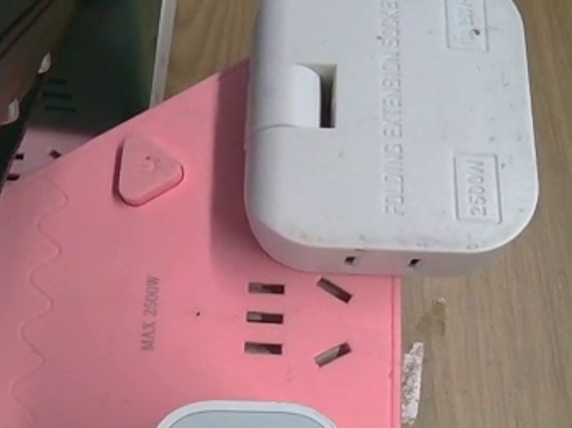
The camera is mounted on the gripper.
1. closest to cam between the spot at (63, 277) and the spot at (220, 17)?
Looking at the spot at (63, 277) and the spot at (220, 17), the camera sits closer to the spot at (63, 277).
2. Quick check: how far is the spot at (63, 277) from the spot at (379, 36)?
The direct distance between the spot at (63, 277) and the spot at (379, 36) works out to 8.4 cm.
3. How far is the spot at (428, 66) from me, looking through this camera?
The spot at (428, 66) lies at roughly 13.9 cm from the camera.
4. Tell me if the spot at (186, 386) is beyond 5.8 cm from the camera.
Yes
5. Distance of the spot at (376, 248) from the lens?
The z-distance from the camera to the spot at (376, 248) is 12.4 cm.
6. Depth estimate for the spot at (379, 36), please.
From the viewpoint of this photo, the spot at (379, 36) is 14.1 cm away.
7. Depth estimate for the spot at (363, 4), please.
The distance between the lens and the spot at (363, 4) is 14.3 cm.
